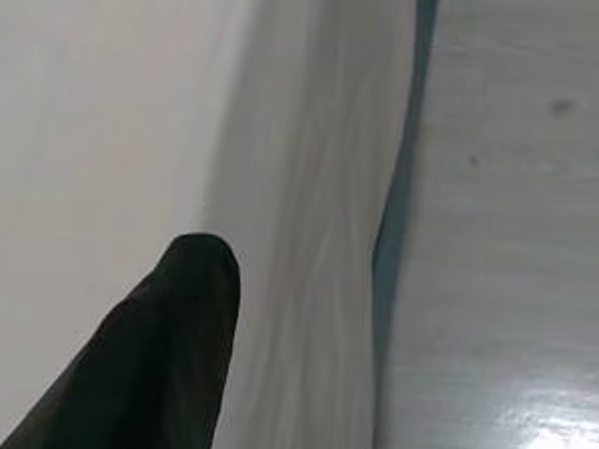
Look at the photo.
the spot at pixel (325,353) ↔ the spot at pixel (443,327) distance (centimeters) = 34.4
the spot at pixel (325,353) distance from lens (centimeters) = 40.2
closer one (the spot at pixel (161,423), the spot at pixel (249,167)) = spot at pixel (161,423)
